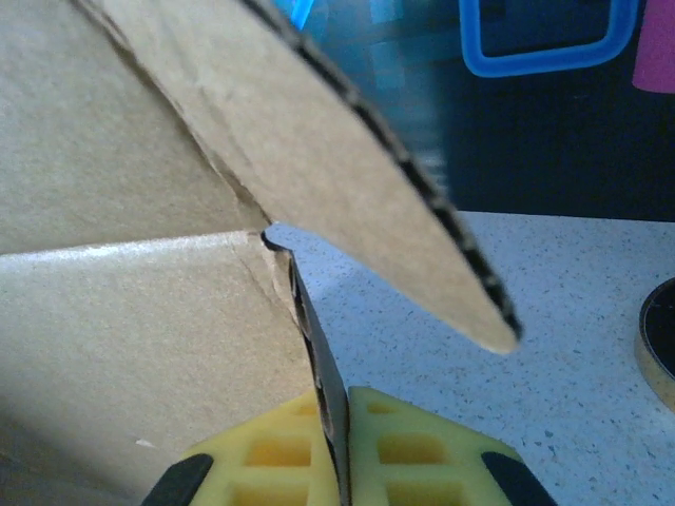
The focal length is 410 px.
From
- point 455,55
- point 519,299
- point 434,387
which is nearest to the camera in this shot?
point 434,387

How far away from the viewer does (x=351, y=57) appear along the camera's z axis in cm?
44.2

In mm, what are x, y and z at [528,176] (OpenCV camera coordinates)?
(191, -81, 413)

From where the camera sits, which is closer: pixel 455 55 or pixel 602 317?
pixel 602 317

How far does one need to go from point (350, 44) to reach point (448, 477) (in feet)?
1.499

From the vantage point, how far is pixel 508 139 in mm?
405

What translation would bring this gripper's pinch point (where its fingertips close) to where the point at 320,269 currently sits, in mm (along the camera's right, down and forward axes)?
(-21, -22, 344)

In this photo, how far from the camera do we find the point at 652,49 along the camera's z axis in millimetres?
250

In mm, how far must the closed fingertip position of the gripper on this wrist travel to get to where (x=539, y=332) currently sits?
251

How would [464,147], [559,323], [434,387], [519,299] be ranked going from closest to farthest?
[434,387] → [559,323] → [519,299] → [464,147]

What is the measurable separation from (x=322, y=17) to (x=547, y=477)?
0.449 metres

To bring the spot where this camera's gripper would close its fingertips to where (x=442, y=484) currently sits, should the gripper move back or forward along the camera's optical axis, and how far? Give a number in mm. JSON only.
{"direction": "back", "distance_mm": 35}

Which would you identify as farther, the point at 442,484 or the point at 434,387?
the point at 434,387

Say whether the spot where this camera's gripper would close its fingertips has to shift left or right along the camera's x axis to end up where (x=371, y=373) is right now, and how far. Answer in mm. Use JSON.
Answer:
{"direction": "right", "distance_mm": 23}

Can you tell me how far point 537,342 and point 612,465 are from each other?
92mm

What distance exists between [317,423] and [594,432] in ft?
0.739

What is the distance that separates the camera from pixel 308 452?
0.224 ft

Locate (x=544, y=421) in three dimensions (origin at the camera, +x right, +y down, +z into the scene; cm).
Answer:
(12.1, 9.7, 24.1)

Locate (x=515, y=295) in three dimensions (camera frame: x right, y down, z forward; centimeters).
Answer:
(14.4, 3.1, 33.6)

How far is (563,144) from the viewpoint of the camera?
15.02 inches

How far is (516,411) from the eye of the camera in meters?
0.250

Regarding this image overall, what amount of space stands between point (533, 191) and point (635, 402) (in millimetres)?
237

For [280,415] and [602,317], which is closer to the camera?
[280,415]

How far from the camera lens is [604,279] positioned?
32.7 centimetres

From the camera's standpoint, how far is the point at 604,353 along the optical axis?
0.270 m

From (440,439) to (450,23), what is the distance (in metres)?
0.403

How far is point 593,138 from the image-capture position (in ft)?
1.202
